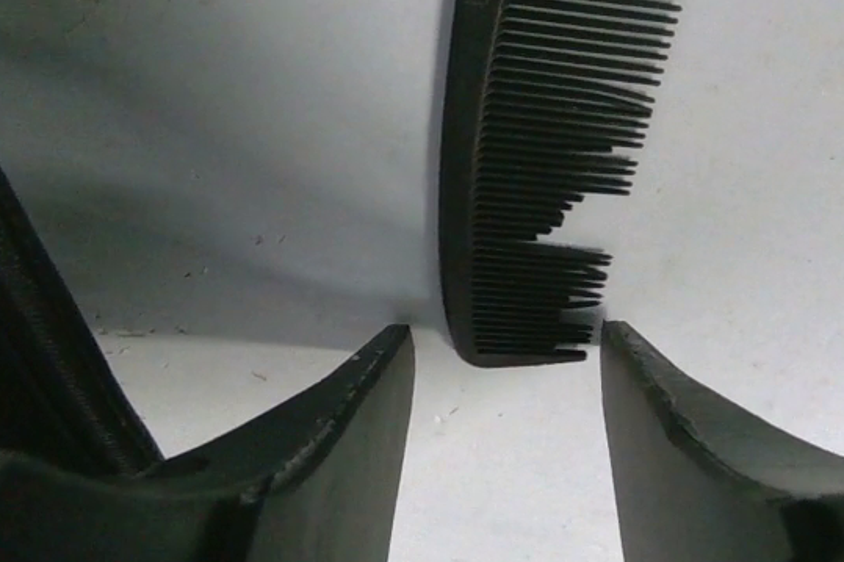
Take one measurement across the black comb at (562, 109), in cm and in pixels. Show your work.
Real size ≈ 3.7 cm
Edges: (448, 79), (645, 132)
Size in pixels = √((645 − 448)² + (132 − 79)²) = 204 px
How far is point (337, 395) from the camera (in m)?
0.098
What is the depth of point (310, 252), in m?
0.136
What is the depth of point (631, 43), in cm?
11.3
